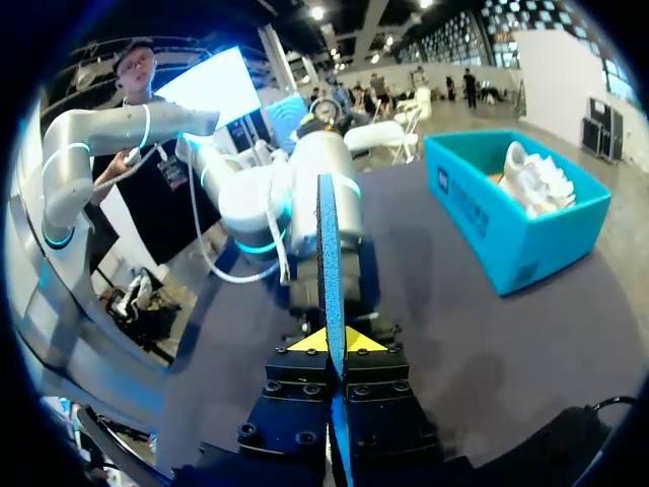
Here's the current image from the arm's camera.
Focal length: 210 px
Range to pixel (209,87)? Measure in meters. roughly 1.058 m
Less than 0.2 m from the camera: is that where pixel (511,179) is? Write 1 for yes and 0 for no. 0
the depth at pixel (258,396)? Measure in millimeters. roughly 248 mm
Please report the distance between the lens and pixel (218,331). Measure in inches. roughly 14.3 in
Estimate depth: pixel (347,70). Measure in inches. roughly 184.7 in
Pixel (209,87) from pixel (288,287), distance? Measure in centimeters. roughly 172.6 cm
